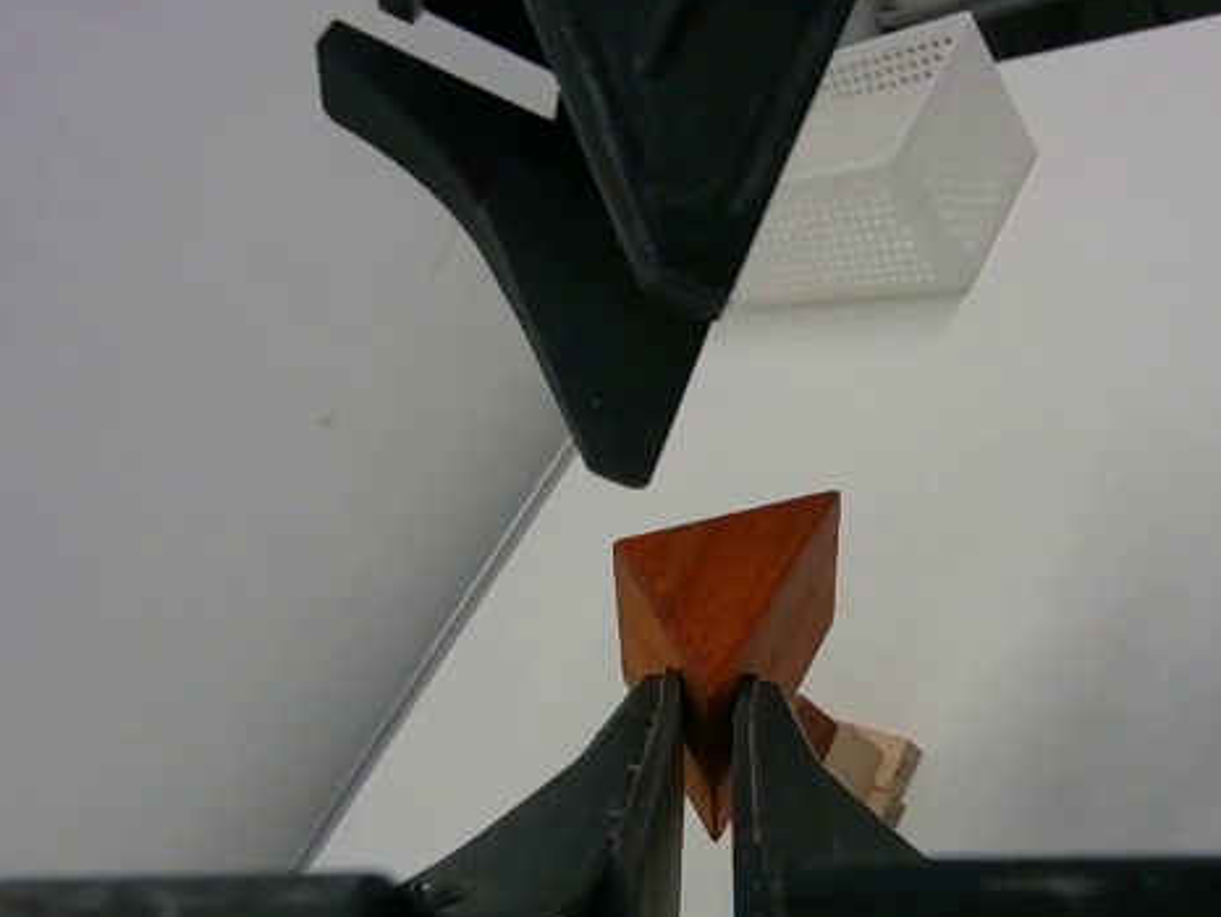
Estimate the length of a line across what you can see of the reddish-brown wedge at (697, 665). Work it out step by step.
Actual size ≈ 3.1 cm
Opposite edges: (622, 665), (810, 665)
Apparent size = 810 - 622 = 188 px
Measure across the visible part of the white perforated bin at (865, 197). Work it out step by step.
Actual size ≈ 17.4 cm
Opposite edges: (849, 303), (971, 19)
Apparent size = √((971 - 849)² + (303 - 19)²) = 309 px
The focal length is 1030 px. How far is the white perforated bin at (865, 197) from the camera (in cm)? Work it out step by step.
Depth = focal length × actual size / apparent size = 1030 × 17.4 / 309 = 58.0 cm
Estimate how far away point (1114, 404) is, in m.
0.50
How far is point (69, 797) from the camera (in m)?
0.64
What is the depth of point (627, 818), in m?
0.09
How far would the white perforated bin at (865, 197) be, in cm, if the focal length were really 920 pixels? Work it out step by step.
Depth = focal length × actual size / apparent size = 920 × 17.4 / 309 = 51.8 cm
